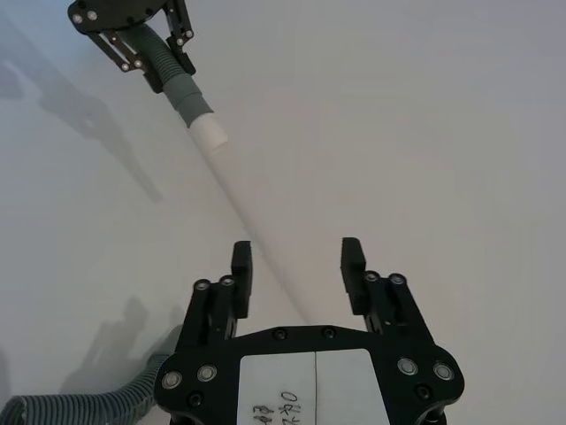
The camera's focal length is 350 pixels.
Does point (165, 88) fall at a range of less than 4 inches from the camera? Write 1 for yes and 0 for no.
=> 0
How much farther from the viewer is point (14, 71) than point (171, 381) in inches? Just the number.
=> 8.8
what's the real distance point (542, 314) to point (478, 57)
Use inches. Just the number.
=> 14.4
Can you tell if point (542, 314) is closer to the camera than point (332, 44)? Write 1 for yes and 0 for no.
=> 1
How far does point (478, 57) lie from the point of view of this shot in inches? Just the number.
=> 19.9
depth from camera for point (324, 301)
Use inches. Just the number.
=> 18.9
